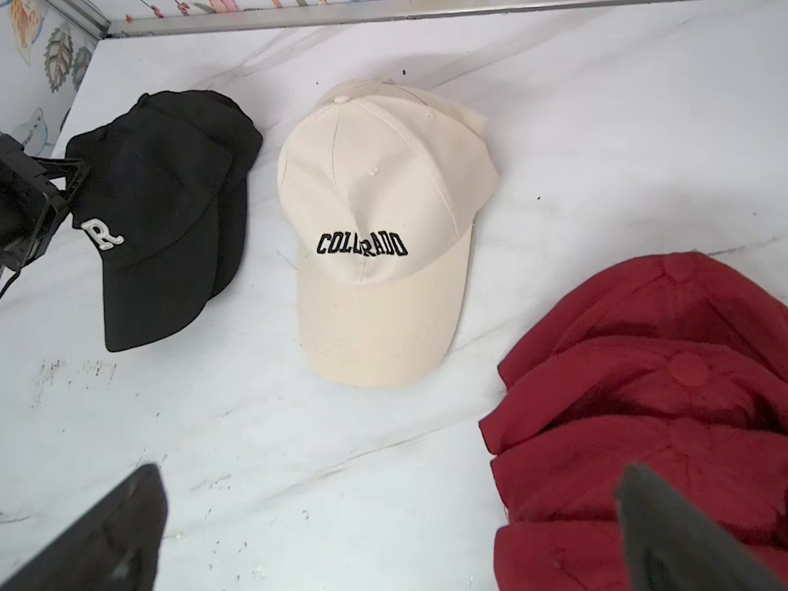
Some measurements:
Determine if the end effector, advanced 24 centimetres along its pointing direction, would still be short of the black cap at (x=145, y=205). Yes
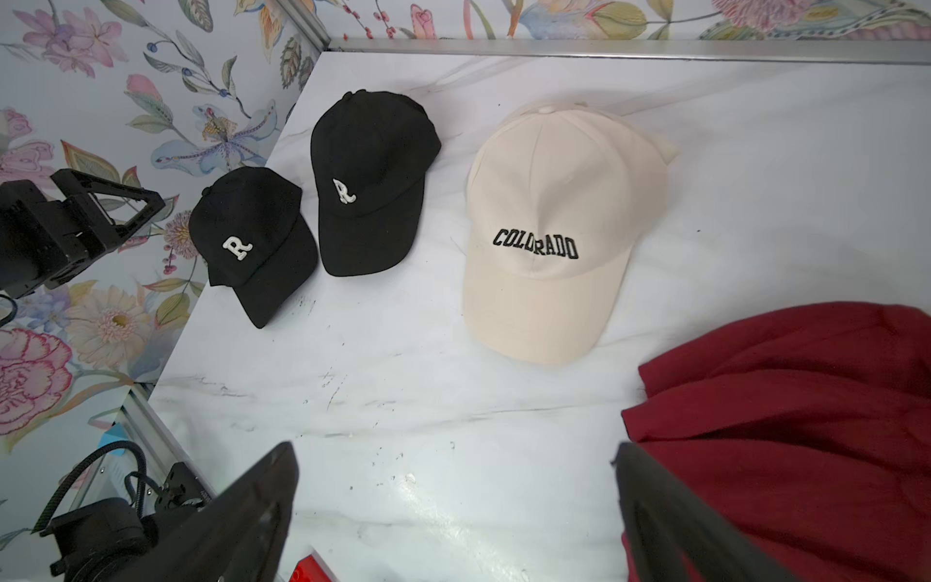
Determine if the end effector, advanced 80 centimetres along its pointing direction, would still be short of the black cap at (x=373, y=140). No
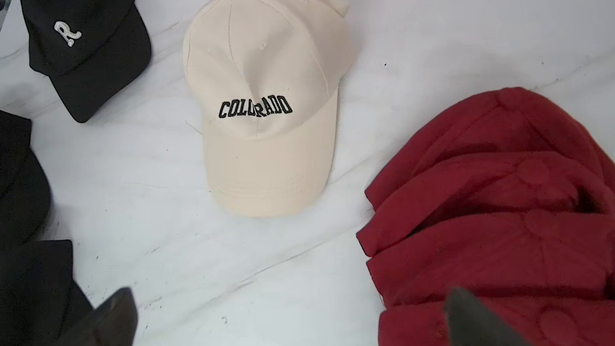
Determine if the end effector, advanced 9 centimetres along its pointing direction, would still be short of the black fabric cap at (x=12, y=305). Yes
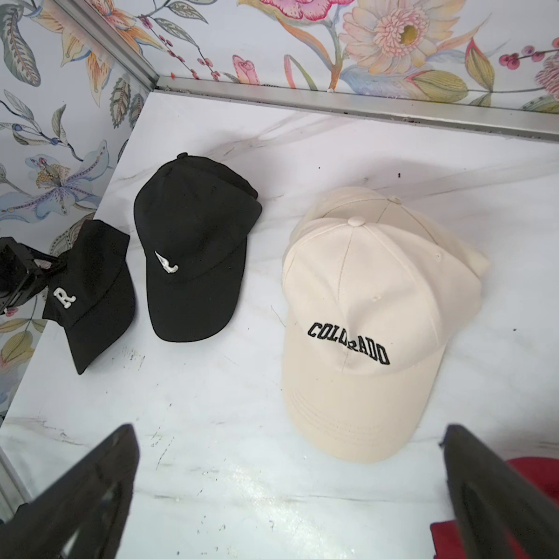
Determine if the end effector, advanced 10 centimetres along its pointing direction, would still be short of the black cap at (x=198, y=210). Yes
